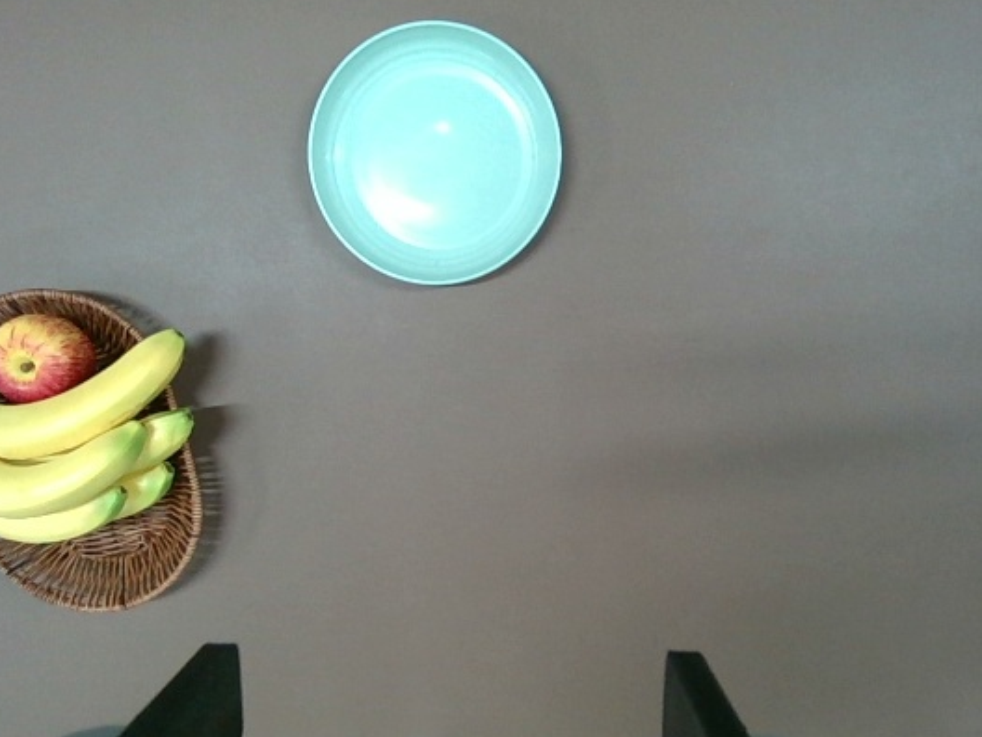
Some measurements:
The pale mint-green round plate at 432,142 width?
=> ~7.8 inches
